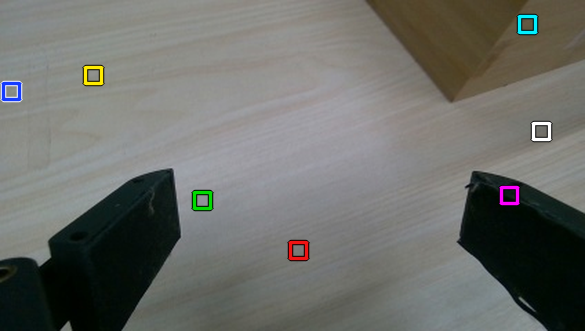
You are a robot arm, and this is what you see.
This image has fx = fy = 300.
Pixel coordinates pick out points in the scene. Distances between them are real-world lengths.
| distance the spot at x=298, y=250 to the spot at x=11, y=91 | 177 millimetres |
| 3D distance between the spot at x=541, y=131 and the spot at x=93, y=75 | 247 millimetres |
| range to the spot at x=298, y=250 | 126 millimetres |
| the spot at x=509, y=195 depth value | 72 millimetres |
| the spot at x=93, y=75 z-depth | 169 millimetres |
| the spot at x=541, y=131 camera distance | 156 millimetres |
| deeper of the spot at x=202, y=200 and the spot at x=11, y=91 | The spot at x=11, y=91 |
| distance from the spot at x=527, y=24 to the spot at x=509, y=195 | 96 millimetres |
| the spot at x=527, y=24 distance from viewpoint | 124 millimetres |
